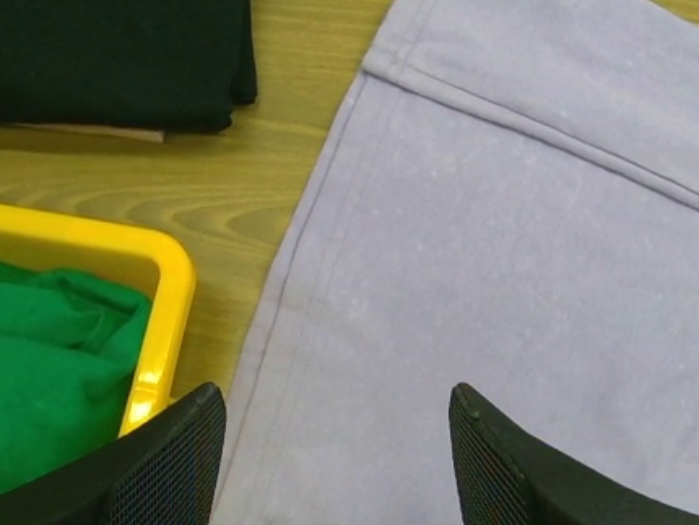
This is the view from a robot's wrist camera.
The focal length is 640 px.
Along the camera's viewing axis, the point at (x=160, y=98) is 304 mm out.
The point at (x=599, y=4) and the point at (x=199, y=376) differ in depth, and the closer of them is the point at (x=199, y=376).
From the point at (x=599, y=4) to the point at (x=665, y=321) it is 178 mm.
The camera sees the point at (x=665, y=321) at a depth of 308 mm.
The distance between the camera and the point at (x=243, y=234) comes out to 321 mm.
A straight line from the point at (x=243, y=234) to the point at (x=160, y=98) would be 73 mm long.
